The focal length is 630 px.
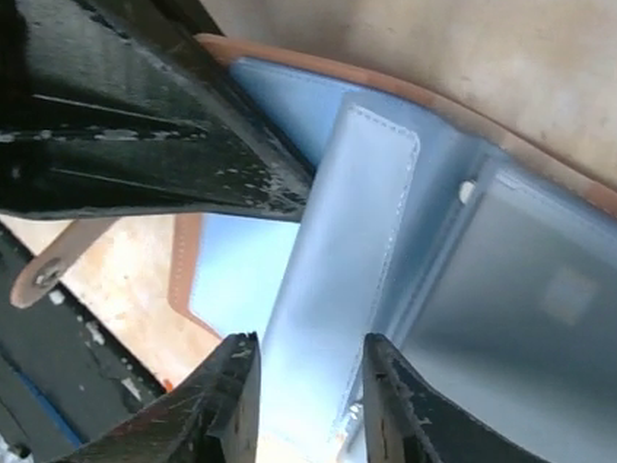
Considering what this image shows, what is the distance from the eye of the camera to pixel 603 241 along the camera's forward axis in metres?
0.12

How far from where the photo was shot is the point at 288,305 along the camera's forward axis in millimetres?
159

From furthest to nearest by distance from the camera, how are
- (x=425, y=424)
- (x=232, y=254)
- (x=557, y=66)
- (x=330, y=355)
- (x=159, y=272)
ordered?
(x=159, y=272)
(x=232, y=254)
(x=330, y=355)
(x=557, y=66)
(x=425, y=424)

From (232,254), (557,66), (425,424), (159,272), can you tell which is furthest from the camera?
(159,272)

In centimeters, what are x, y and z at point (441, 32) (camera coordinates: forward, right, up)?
(15.0, 3.2, 4.7)

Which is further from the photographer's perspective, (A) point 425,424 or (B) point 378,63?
(B) point 378,63

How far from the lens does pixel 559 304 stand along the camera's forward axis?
129 millimetres

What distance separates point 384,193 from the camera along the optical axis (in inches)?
5.52

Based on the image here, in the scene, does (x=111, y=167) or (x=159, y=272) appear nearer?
(x=111, y=167)

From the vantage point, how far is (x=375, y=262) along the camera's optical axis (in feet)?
0.47

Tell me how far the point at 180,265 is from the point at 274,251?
4.2 centimetres

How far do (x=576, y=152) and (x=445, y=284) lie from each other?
40 mm

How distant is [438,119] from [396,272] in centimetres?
3.6

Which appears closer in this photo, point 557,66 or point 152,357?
point 557,66

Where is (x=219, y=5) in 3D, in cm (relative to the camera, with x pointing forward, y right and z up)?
(19.7, -2.7, 6.9)

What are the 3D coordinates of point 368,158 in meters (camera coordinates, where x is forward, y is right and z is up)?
(0.140, 0.013, 0.016)

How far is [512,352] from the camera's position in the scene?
136 millimetres

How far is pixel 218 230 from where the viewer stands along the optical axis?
190 millimetres

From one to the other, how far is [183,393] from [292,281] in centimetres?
5.7

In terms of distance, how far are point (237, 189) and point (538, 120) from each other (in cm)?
7.2

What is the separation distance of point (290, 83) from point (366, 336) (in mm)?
62

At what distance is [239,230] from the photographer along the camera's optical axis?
0.18 meters

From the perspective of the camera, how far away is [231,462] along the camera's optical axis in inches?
4.00
